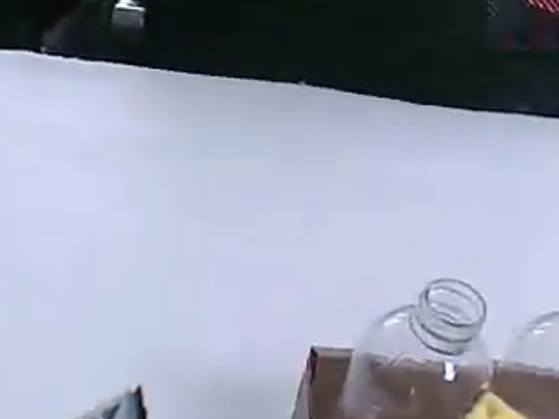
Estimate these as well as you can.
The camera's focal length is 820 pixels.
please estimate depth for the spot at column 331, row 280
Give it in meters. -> 0.368 m.
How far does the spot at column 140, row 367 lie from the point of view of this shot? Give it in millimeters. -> 317 mm.
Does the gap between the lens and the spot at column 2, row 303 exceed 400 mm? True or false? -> False.
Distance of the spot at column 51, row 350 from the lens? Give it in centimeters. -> 31.6 cm.
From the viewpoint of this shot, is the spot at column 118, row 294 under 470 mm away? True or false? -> True.
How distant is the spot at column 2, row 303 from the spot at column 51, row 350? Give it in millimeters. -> 33 mm.
